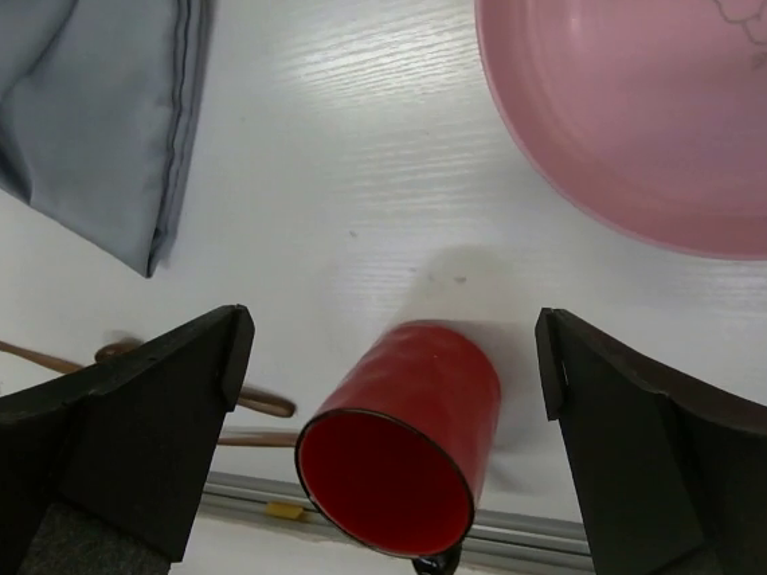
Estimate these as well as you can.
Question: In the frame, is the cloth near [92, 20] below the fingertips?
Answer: No.

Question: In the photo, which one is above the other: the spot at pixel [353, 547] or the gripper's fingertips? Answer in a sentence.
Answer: In the photo, the gripper's fingertips are above the spot at pixel [353, 547].

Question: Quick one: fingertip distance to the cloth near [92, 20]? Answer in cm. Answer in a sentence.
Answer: The cloth sits 26.6 cm from the gripper's fingertips.

